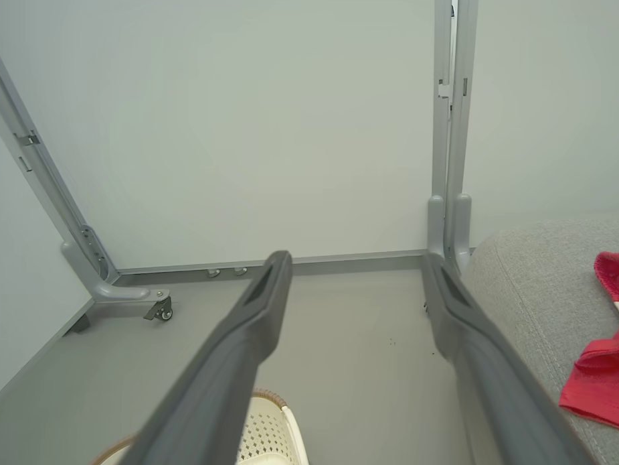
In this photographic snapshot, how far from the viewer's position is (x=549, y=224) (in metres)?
0.415

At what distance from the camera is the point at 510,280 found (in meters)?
0.366

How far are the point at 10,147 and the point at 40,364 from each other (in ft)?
1.761

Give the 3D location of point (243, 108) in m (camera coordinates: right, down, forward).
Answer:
(-0.146, -0.278, 0.748)

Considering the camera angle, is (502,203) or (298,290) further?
(298,290)

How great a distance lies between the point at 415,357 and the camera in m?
0.670

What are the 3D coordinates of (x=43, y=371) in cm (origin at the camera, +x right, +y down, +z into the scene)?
(-66.0, 34.5, 85.2)

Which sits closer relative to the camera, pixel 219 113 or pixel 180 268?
pixel 219 113

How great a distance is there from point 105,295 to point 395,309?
0.760 m

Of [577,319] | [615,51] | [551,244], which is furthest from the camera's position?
[615,51]

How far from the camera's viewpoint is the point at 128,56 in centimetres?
72.6

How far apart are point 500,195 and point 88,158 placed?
1.026 metres

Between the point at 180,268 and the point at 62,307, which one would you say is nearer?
the point at 62,307

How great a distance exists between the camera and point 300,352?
2.445 feet

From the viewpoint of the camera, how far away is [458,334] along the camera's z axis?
7.7cm

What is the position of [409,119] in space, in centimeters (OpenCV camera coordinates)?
(22.2, -25.0, 70.6)

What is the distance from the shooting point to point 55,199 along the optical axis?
0.864 metres

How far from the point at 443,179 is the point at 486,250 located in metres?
0.362

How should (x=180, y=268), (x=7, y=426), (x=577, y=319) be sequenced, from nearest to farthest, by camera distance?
(x=577, y=319)
(x=7, y=426)
(x=180, y=268)

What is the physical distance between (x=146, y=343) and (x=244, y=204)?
43.2 cm

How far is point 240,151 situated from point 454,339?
0.779 m

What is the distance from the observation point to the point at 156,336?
0.882 meters

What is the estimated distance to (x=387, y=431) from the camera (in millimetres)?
555
